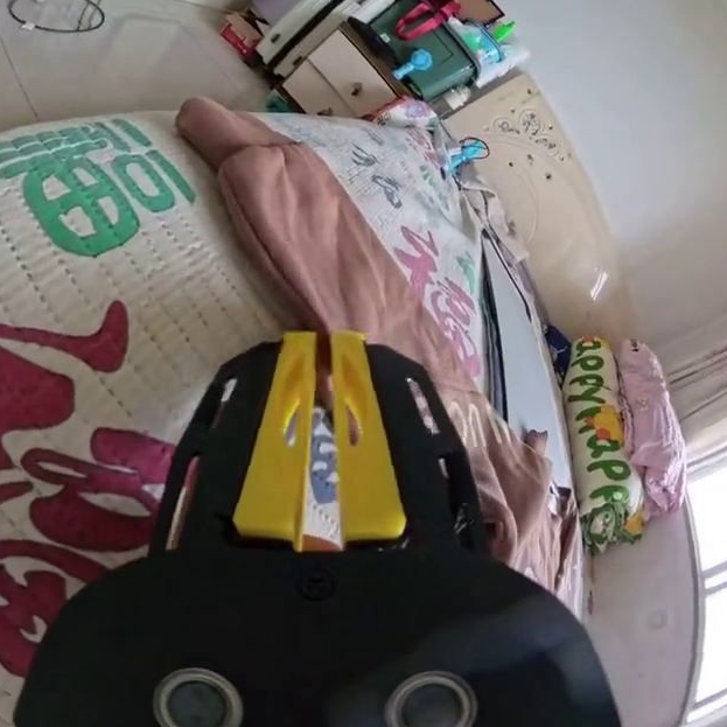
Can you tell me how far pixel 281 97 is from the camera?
144.7 cm

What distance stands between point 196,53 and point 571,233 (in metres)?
2.73

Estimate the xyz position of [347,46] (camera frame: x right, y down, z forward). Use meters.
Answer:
(-0.031, -1.630, 1.196)

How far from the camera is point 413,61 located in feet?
4.50

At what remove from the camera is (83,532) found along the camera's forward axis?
0.306 feet

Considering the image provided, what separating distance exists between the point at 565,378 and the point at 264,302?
8.070 ft

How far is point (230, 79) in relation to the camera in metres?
1.24

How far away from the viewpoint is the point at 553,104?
5.324 ft

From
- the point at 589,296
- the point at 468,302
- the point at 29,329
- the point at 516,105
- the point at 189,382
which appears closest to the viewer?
the point at 29,329

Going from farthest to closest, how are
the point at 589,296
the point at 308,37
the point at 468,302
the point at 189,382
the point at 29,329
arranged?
the point at 589,296
the point at 308,37
the point at 468,302
the point at 189,382
the point at 29,329

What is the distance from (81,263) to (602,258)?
9.692 ft

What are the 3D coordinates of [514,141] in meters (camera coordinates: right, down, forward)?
(1.082, -1.464, 1.806)

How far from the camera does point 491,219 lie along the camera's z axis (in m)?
1.77

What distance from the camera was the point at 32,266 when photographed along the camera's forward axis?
0.10m

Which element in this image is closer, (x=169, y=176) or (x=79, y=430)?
(x=79, y=430)

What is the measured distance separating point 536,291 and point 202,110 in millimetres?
2633

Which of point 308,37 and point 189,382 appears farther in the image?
point 308,37

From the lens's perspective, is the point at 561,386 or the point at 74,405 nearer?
the point at 74,405

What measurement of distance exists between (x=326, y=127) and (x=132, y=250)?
1.670 feet

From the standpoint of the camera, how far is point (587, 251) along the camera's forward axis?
2.13m

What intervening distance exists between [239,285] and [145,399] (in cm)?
10.4

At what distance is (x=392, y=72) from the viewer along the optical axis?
138.0 centimetres

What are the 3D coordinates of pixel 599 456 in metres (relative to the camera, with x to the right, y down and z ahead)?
(1.319, 0.543, 1.562)
